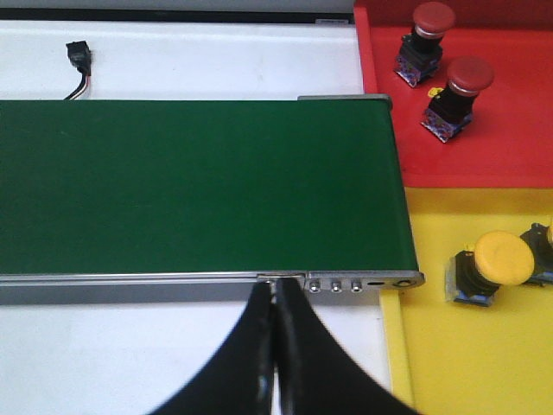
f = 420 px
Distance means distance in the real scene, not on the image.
What is the distance between the point at (209,80) and the point at (550,124), measured point to point? Round it. Reply in plain English.
Around 35 cm, point to point.
Quick one: depth of the point at (66,382)? Round it. Reply in plain English.
The camera is 32 cm from the point at (66,382).
Depth estimate for the point at (209,80), please. Round it. Reply in plain English.
Approximately 46 cm.
In the actual world, the point at (73,284) is how far from the point at (45,197)? Round it. Reply in plain English.
It comes to 7 cm.
So how far away from us is the point at (550,124) in this picture? Round it. Reply in plain English.
43 cm, roughly.
Need the closer of the point at (488,58) and the point at (73,284) to the camera. Reply in plain English.
The closer one is the point at (73,284).
